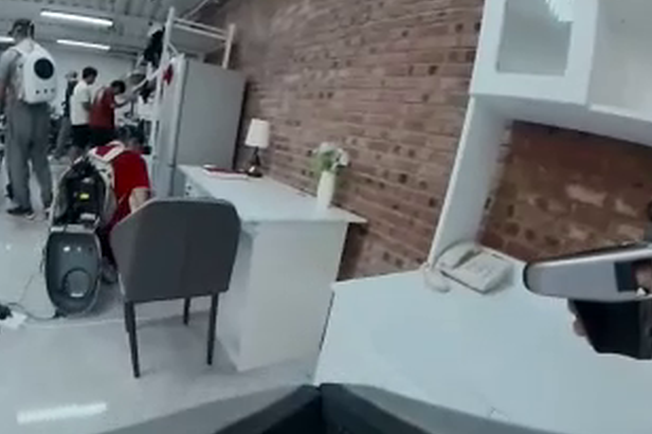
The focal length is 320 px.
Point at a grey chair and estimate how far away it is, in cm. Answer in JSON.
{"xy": [172, 250], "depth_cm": 95.1}
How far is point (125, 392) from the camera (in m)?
1.057
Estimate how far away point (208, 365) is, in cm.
133.4
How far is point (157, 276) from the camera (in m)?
0.966
